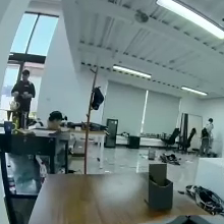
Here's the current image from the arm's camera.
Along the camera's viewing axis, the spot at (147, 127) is 16.7 feet out.
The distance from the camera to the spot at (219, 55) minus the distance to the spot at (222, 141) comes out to -4.8 feet.
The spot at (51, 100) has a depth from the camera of 19.1 feet.
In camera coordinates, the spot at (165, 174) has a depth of 1.8 feet.
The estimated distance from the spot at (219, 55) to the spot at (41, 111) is 18.7 feet.
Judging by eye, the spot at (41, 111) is 19.0 feet from the camera.
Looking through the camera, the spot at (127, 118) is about 17.7 feet away.
